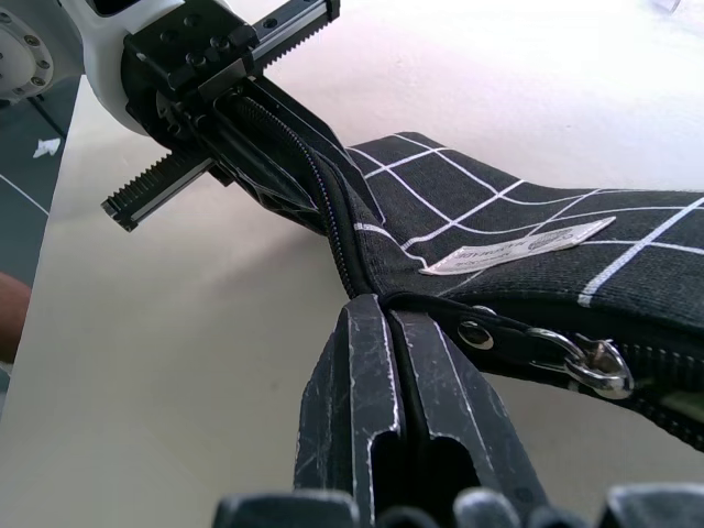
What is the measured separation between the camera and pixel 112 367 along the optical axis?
19.9 cm

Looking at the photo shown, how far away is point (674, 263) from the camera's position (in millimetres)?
84

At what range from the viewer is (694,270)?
0.270ft

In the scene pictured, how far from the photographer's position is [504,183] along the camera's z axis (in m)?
0.19

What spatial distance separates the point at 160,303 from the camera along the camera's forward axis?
0.703 ft

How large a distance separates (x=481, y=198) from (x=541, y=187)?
0.094 ft

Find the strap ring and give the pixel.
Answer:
[594,359]

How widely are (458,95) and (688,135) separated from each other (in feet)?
0.40

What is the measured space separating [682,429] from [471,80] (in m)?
0.24

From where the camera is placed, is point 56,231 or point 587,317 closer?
point 587,317

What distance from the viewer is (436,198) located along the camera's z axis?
0.19 metres

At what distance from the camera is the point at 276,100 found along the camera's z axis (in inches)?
6.13

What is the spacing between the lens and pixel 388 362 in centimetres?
6.7

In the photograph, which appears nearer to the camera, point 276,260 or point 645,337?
point 645,337

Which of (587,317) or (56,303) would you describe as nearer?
(587,317)

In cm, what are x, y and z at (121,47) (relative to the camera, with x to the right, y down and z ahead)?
(-7.8, -7.5, 14.9)

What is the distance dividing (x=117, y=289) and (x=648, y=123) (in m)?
0.29

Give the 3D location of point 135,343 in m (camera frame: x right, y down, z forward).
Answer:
(-0.099, 0.038, 0.204)
